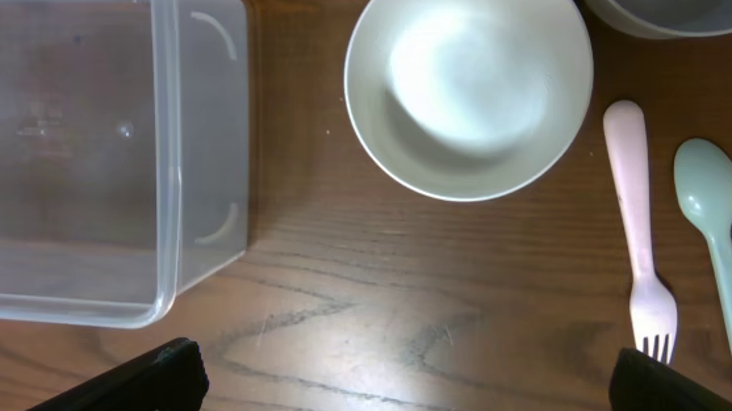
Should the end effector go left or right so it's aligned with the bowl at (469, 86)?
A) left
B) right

B)

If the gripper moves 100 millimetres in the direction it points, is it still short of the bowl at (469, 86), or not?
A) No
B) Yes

B)

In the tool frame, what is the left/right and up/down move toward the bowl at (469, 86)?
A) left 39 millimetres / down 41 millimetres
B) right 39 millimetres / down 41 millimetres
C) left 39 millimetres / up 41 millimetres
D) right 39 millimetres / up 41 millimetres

D)

